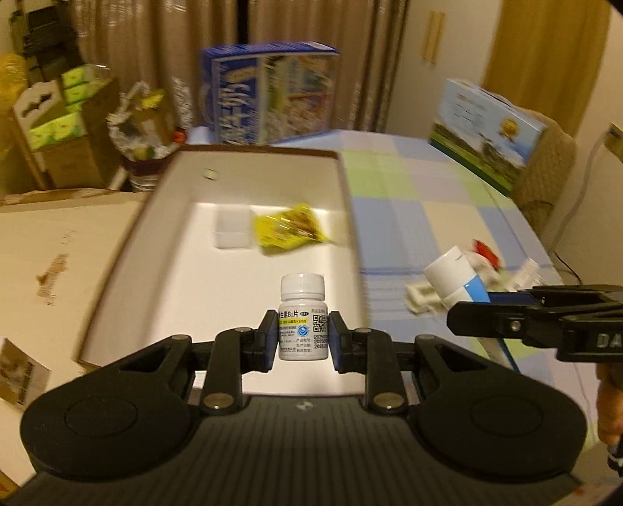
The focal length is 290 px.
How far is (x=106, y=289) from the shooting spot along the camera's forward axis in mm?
226

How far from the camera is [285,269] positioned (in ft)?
1.311

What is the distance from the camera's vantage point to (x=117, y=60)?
1.133m

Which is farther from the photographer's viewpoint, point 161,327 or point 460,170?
point 460,170

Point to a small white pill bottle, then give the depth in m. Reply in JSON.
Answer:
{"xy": [303, 311], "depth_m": 0.133}

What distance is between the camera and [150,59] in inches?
46.57

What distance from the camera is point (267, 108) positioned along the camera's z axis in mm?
549

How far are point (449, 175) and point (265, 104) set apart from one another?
449mm

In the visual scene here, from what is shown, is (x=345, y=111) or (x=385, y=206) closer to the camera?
(x=385, y=206)

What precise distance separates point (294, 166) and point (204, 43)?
1.286 m

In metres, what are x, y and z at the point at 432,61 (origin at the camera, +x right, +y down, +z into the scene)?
(0.488, -0.707, 0.863)

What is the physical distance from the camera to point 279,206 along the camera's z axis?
0.482 m

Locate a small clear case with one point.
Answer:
(232, 232)

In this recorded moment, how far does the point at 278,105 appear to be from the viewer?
55.8 centimetres

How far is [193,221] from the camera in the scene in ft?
1.457

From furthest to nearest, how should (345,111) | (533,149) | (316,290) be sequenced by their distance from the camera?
1. (345,111)
2. (533,149)
3. (316,290)

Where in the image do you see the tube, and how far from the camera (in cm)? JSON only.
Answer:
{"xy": [453, 282], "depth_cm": 12.6}

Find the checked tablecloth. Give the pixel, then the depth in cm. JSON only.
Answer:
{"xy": [420, 218], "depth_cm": 50.3}

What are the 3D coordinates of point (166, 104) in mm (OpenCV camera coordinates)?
(-555, -573, 968)

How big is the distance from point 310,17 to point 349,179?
111.0cm

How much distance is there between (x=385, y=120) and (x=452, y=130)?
0.939m

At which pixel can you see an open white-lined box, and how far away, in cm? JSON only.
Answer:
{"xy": [164, 249], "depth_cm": 36.9}

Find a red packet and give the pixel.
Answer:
(484, 251)
